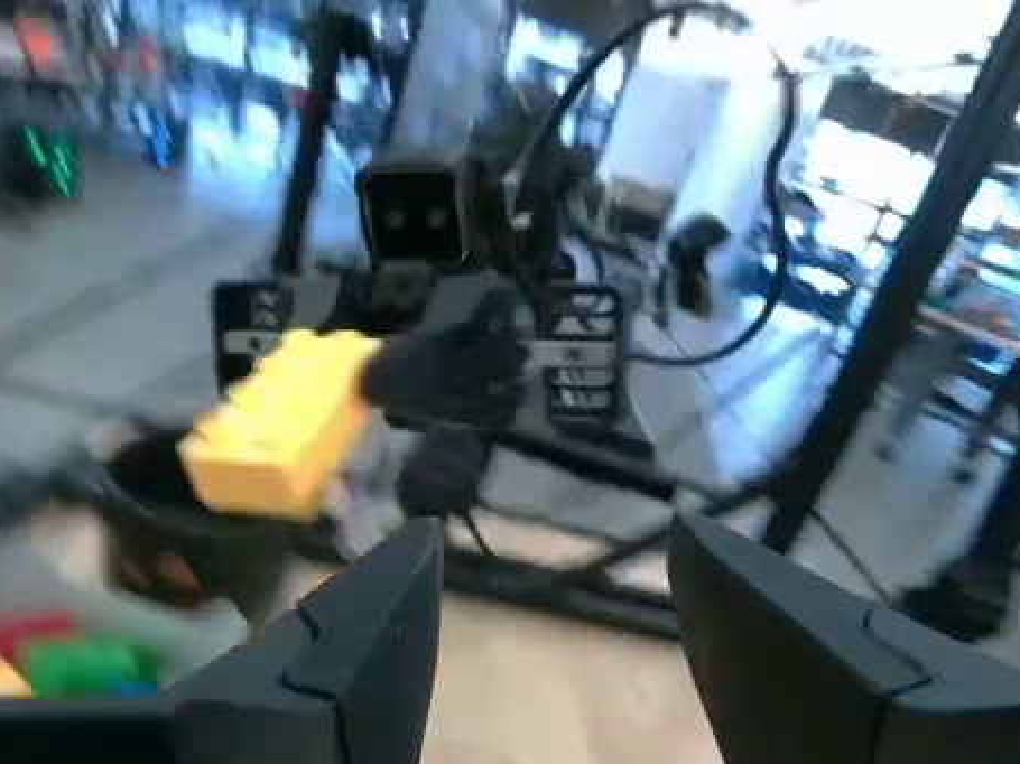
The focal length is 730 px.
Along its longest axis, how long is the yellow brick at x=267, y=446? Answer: In real life, the yellow brick at x=267, y=446 is about 0.064m long.
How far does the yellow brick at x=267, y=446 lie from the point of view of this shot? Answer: Along the camera's viewing axis, the yellow brick at x=267, y=446 is 0.200m out.
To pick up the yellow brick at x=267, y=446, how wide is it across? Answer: A gripper closing on the yellow brick at x=267, y=446 needs an opening of about 0.041m.
